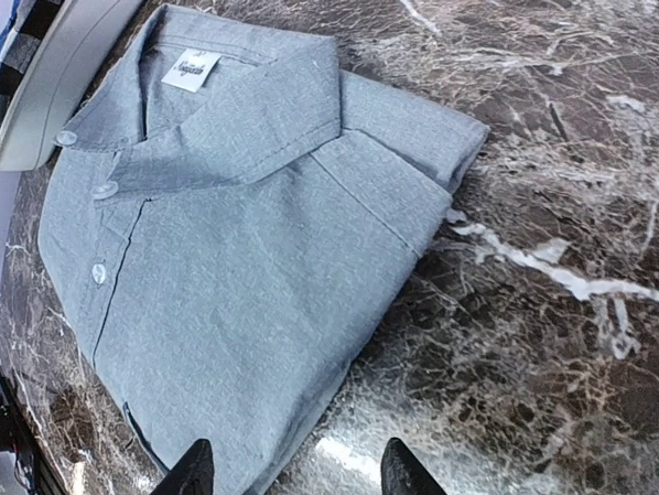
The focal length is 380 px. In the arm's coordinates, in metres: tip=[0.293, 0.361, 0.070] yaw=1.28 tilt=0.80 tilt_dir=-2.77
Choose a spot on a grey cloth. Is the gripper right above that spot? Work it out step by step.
Grey cloth: pixel (266, 210)
Where the gripper would land: (374, 413)
Error right in the picture: about -0.032 m
Error up in the picture: about 0.081 m
Picture right, in the arm's axes = (cos(yaw), sin(yaw)) = (cos(1.28), sin(1.28)) = (0.287, 0.958)
Picture up, in the arm's axes = (-sin(yaw), cos(yaw)) = (-0.958, 0.287)
Move = error right * picture right + error up * picture up = -0.032 * (0.287, 0.958) + 0.081 * (-0.958, 0.287) = (-0.087, -0.007) m
New position = tip + move = (0.293, 0.361) + (-0.087, -0.007) = (0.206, 0.354) m
Length of the move = sqrt((-0.087)^2 + (-0.007)^2) = 0.087 m
Lined up (within 0.02 m)? 0.087 >= 0.02, so no
